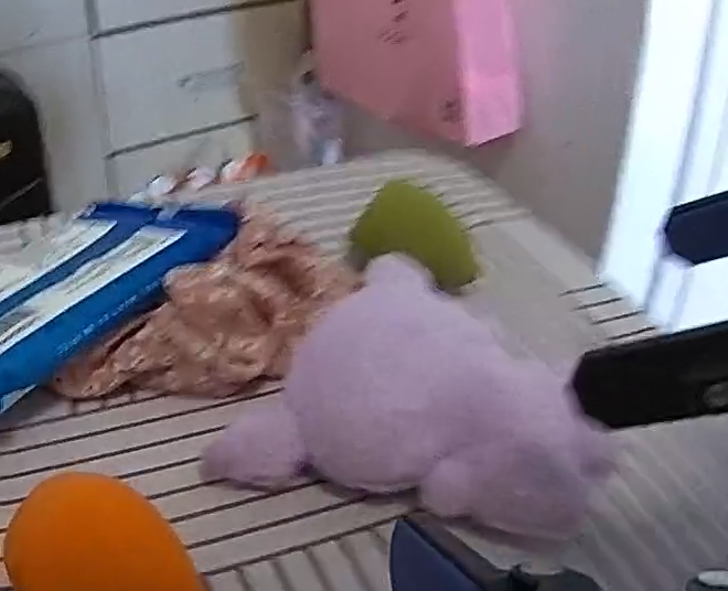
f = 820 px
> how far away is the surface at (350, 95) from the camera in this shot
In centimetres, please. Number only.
105.1
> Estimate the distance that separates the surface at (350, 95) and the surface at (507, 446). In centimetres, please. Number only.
88.4
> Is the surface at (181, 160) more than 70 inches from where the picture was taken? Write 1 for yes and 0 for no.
0
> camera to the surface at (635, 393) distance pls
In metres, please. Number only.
0.169
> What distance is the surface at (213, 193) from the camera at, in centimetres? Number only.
38.7
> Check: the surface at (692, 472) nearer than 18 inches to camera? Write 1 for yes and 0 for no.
1
